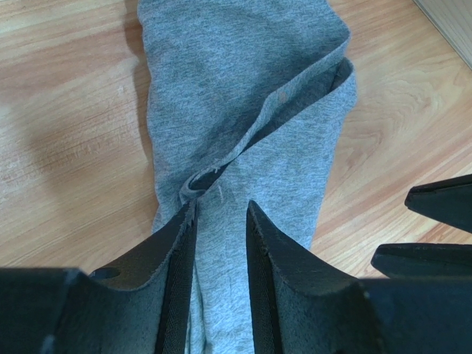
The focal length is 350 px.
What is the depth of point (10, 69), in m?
0.13
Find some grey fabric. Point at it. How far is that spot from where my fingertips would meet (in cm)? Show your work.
Where the fingertips would meet: pixel (221, 209), depth ≈ 14.9 cm
Grey fabric: pixel (252, 88), depth ≈ 15.9 cm
Ahead = object depth − fingertip depth = 15.9 − 14.9 = 1.0 cm
Right of the fingertips ≈ 1.4 cm
Down from the fingertips ≈ -5.4 cm
Distance = √(ahead² + right² + down²) = √(1.0² + 1.4² + (-5.4)²) = 5.7 cm
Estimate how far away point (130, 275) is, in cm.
7.2
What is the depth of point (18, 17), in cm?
12.6
